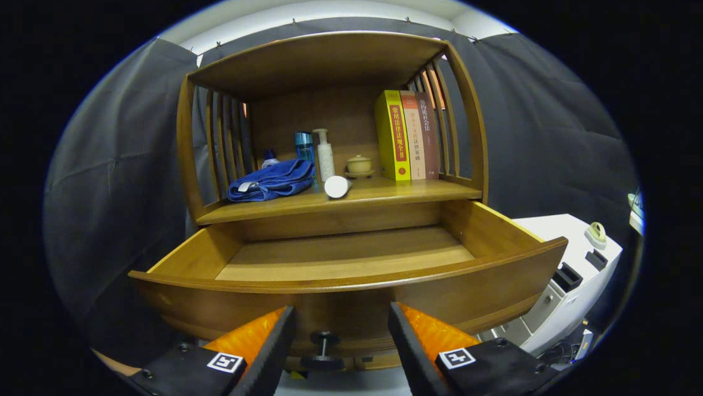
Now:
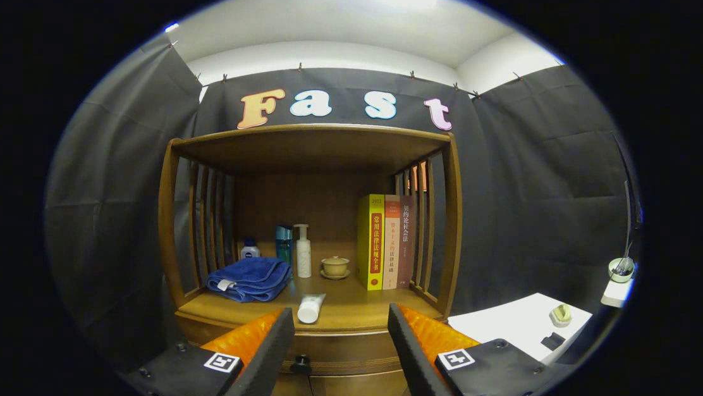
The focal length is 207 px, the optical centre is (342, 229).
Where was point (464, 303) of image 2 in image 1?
hidden
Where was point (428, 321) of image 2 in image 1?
on the gripper
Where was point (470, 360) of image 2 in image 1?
on the gripper
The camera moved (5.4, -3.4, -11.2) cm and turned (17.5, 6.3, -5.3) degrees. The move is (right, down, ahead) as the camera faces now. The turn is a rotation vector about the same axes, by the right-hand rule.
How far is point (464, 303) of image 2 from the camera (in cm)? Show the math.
In image 1: hidden, so can't triangulate
Depth by eye: about 105.2 cm
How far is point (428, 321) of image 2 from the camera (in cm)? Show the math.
In image 1: it moves with the camera, so can't triangulate
Depth by eye: about 10.9 cm
